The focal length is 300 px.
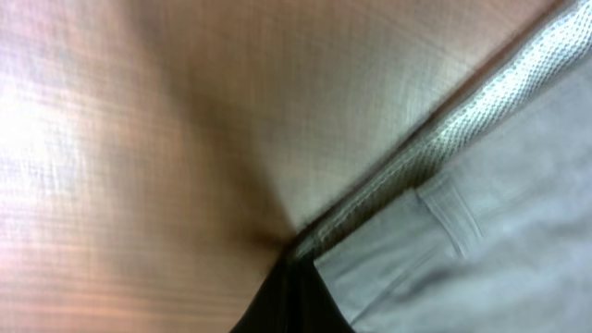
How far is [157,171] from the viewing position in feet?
0.236

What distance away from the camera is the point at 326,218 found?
97 millimetres

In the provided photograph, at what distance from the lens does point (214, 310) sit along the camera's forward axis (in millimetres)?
106

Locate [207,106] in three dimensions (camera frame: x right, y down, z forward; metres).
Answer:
(-0.020, -0.014, 0.067)

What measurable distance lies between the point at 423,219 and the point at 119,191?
0.333 feet

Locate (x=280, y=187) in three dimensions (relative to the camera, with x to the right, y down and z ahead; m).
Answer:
(-0.005, 0.006, 0.085)

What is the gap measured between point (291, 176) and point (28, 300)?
0.079 m

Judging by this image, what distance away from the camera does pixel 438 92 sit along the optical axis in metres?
0.087

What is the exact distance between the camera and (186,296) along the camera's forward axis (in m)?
0.098

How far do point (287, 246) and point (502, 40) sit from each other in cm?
8.8

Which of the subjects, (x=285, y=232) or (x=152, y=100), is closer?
(x=152, y=100)

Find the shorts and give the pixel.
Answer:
(481, 241)

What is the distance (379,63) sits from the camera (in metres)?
0.075

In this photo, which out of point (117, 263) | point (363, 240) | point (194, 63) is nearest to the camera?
point (194, 63)

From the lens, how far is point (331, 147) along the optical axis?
8.4 cm

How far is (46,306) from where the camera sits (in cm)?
8.4

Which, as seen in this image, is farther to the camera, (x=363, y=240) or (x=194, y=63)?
(x=363, y=240)

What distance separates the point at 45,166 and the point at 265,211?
0.173ft
